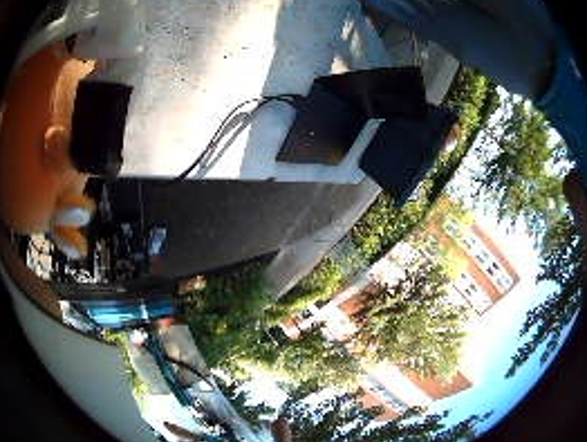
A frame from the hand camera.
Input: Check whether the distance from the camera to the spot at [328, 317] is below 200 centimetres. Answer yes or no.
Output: no
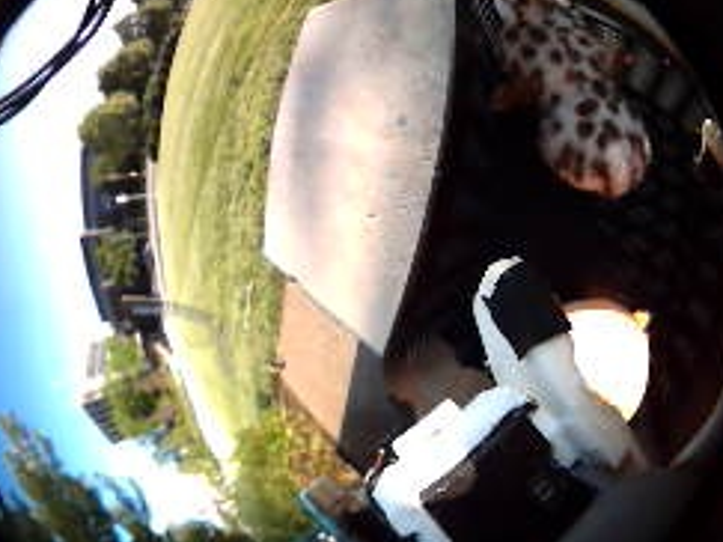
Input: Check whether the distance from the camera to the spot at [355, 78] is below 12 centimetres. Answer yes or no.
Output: no
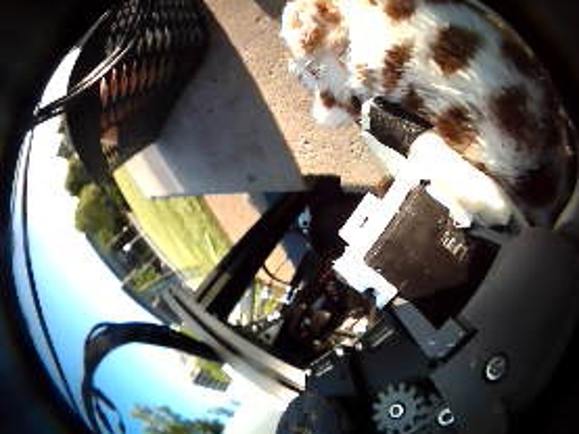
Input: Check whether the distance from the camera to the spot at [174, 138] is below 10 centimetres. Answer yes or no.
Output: no
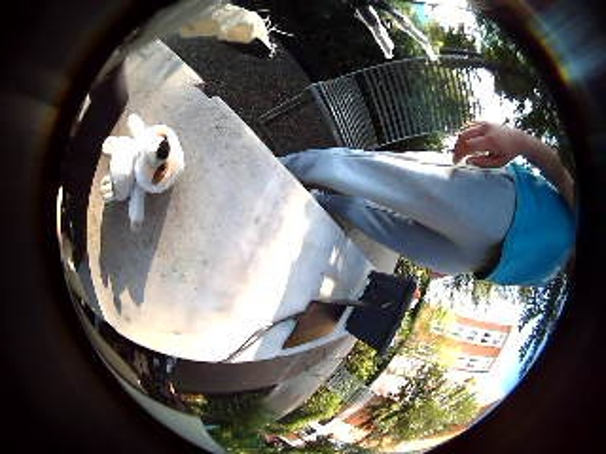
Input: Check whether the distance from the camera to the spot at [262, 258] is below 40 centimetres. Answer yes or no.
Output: yes
